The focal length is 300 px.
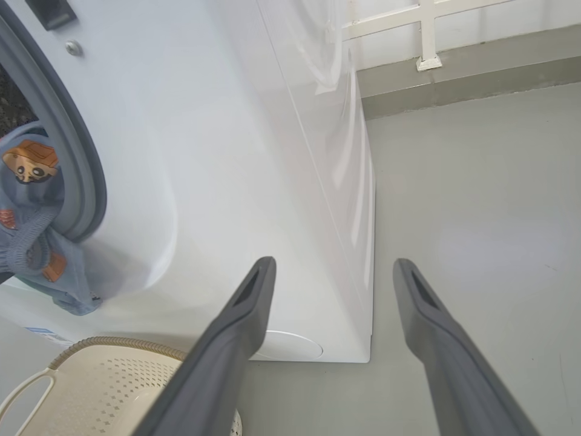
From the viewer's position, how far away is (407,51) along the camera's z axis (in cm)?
91.0

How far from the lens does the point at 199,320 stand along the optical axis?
0.372m

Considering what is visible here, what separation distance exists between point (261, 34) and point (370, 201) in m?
0.431

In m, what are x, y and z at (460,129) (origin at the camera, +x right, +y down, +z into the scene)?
(0.438, -0.229, 0.723)

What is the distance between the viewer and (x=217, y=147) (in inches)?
7.16

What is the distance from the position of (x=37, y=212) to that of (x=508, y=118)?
90.4 centimetres

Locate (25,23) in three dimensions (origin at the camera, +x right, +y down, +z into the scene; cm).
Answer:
(-14.8, -10.8, 17.2)

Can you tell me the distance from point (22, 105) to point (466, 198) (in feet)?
2.121

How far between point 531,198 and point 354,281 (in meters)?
0.412

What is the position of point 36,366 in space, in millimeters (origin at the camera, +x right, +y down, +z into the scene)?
(-530, 309, 658)

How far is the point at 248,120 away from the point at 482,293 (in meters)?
0.427

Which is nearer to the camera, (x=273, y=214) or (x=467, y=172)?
(x=273, y=214)

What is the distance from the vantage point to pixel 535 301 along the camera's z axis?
37.5cm

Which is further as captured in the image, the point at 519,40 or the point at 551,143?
the point at 519,40

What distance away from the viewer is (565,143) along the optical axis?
557 millimetres

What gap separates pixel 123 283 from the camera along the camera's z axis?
0.358 metres

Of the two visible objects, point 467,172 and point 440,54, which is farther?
point 440,54

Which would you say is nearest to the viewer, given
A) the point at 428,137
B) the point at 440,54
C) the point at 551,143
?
the point at 551,143

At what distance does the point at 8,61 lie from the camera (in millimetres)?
187

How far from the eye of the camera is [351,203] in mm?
366

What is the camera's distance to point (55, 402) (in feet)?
1.440

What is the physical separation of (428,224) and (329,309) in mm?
343

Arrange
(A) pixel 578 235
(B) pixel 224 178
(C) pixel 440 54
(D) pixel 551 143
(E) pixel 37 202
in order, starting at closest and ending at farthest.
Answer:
1. (B) pixel 224 178
2. (E) pixel 37 202
3. (A) pixel 578 235
4. (D) pixel 551 143
5. (C) pixel 440 54
